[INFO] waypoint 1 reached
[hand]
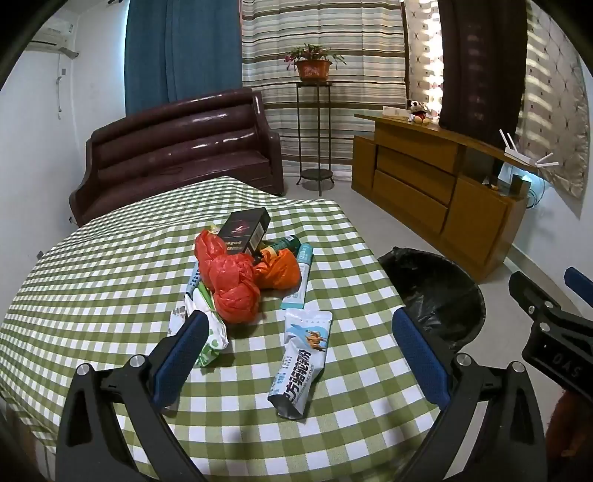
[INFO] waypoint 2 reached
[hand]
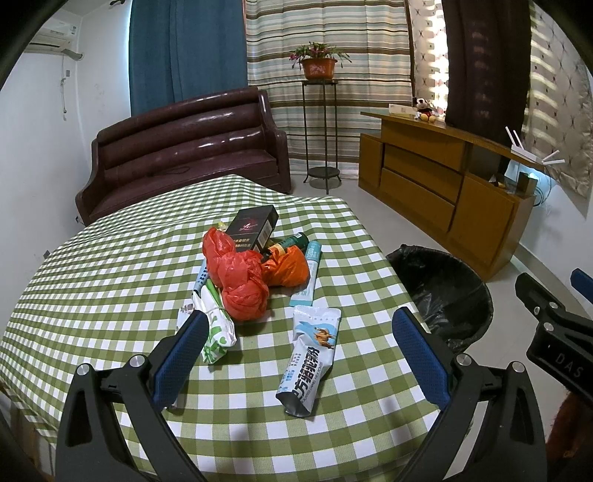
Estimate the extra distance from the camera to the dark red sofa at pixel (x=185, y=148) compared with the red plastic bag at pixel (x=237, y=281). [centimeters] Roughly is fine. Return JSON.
{"result_cm": 153}
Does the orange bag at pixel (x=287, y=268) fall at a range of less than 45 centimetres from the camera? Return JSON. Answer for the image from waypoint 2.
{"result": true}
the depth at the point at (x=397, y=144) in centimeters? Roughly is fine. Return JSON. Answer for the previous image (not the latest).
{"result_cm": 115}
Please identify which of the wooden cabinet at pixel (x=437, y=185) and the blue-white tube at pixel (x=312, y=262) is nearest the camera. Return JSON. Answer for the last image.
{"result": "blue-white tube"}
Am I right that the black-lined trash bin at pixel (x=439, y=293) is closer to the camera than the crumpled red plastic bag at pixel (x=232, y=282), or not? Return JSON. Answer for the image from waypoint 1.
{"result": false}
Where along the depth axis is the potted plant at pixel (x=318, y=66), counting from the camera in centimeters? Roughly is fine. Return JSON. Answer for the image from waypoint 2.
{"result_cm": 124}
